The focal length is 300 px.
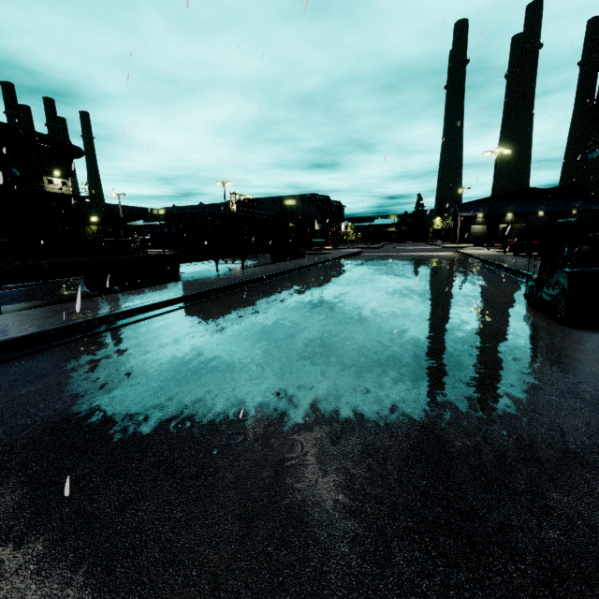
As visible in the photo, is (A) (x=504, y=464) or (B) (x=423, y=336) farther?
(B) (x=423, y=336)

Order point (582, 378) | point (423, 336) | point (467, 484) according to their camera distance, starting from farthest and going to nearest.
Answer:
1. point (423, 336)
2. point (582, 378)
3. point (467, 484)

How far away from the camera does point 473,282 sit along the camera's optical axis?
12602 mm

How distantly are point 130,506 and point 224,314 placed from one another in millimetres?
5975

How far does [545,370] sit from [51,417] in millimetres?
6439

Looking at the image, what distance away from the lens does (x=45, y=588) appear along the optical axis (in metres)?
1.72

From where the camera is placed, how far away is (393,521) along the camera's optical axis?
81.4 inches

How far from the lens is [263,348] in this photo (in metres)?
5.46

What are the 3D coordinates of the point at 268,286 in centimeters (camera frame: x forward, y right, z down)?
(1279, -134, -54)

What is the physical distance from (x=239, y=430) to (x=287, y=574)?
1.49 meters

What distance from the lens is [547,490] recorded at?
2.28 meters

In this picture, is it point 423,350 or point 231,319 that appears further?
point 231,319

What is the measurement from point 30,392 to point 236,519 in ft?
12.2

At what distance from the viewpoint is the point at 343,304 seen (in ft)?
29.3

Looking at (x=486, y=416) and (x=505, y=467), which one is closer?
(x=505, y=467)

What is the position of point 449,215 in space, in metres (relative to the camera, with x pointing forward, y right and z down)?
(74.12, 37.18, -20.73)

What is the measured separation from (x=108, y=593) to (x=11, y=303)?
14097mm

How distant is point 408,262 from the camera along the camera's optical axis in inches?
916

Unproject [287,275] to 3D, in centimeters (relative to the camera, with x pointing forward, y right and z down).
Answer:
(1622, -63, -129)

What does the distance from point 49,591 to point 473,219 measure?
7194 centimetres

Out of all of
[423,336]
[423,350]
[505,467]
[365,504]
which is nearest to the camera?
[365,504]

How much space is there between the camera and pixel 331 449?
2.79 m

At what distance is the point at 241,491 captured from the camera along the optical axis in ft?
7.70
